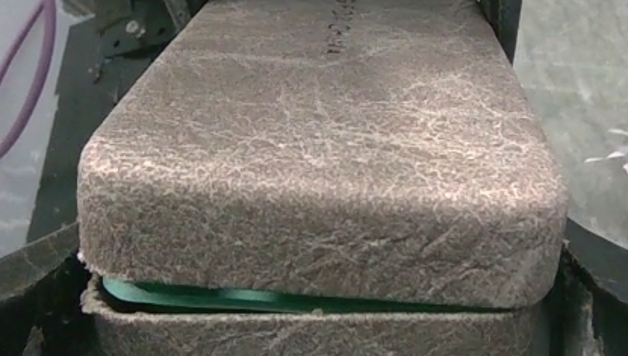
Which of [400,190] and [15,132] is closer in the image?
[400,190]

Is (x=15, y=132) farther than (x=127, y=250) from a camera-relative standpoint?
Yes

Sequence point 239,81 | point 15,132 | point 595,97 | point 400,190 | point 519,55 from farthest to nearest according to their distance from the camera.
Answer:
point 15,132, point 519,55, point 595,97, point 239,81, point 400,190

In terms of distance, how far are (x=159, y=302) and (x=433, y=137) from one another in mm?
43

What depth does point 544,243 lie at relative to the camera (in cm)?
8.1

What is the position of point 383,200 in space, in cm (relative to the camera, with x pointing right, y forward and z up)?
(0.9, 8.0, -0.3)

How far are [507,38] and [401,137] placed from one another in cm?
7.0

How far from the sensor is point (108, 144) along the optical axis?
0.086 m

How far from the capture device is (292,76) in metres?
0.108

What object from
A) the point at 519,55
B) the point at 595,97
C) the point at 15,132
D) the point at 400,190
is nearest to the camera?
the point at 400,190

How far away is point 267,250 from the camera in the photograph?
8.4 cm

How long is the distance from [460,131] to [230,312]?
0.040m

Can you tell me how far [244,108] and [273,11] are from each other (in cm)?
4.8

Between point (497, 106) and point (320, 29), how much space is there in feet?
0.145

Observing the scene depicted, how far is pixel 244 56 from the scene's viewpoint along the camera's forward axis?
0.116 m

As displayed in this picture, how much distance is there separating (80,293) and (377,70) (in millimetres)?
57

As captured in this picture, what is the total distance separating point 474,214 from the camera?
80 millimetres

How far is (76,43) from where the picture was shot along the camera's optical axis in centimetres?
52.3

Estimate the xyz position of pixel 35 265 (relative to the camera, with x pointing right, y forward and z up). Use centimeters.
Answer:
(-3.8, 9.6, -1.2)

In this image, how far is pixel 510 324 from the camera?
3.47 inches

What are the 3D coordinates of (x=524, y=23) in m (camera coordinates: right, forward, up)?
(0.118, 0.354, 0.086)

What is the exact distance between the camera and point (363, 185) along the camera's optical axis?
3.17 inches

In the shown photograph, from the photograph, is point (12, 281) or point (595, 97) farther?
point (595, 97)
